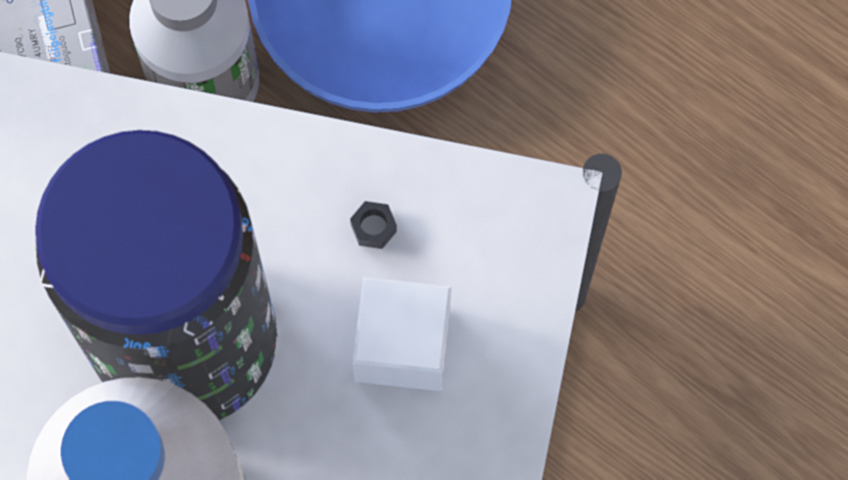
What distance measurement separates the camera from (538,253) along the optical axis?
843mm

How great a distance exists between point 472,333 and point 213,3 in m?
0.220

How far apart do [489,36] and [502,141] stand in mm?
52

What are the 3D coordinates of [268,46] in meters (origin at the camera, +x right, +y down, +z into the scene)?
(-0.074, -0.092, 1.025)

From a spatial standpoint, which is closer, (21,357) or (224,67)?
(21,357)

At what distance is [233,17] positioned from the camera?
981mm

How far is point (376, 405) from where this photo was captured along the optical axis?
0.826 m

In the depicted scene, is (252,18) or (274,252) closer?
(274,252)

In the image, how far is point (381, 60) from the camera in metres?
1.063

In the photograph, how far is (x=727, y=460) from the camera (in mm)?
1011

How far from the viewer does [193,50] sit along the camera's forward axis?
3.196 feet

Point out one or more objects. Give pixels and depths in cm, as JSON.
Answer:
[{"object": "jar", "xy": [158, 267], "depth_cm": 68.2}, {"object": "nut", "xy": [373, 211], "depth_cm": 84.2}]

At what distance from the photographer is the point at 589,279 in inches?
38.71

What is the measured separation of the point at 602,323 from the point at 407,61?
6.34 inches

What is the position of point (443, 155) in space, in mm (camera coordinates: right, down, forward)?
(8, -33, 854)

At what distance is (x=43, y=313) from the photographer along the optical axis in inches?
32.89

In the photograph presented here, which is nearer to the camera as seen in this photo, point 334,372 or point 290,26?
point 334,372

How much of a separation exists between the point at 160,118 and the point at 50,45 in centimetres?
15.4
